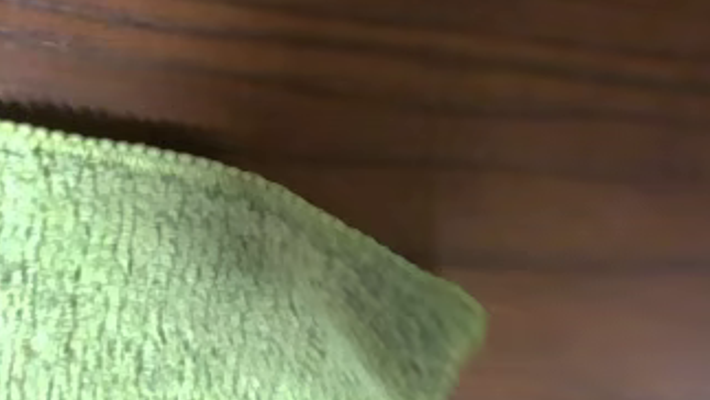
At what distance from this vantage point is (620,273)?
0.15 metres

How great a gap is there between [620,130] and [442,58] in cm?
3.7

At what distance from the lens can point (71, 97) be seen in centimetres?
11.7

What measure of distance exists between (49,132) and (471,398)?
94 mm

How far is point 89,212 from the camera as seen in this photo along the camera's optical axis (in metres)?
0.12

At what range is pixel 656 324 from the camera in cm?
15.0

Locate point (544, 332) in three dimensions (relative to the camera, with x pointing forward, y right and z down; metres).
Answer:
(0.145, 0.036, 0.026)

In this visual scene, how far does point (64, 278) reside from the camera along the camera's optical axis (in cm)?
11.7

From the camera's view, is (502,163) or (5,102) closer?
(5,102)

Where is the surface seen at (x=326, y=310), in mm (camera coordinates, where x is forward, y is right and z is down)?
(131, -6, 20)

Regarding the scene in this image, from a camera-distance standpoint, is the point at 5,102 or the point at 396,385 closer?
the point at 5,102

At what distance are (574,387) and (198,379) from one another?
0.07 m

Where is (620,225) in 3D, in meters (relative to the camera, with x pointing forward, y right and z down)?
(0.145, 0.050, 0.005)

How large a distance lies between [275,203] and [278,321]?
0.071 ft

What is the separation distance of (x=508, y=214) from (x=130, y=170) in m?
0.07

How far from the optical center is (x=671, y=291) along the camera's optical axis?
5.90 inches

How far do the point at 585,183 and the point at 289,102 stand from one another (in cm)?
5.8

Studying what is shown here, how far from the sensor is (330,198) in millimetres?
130

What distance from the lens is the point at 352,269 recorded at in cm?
13.1

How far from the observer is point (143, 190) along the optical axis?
0.12 m

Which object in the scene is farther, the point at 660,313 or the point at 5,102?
the point at 660,313
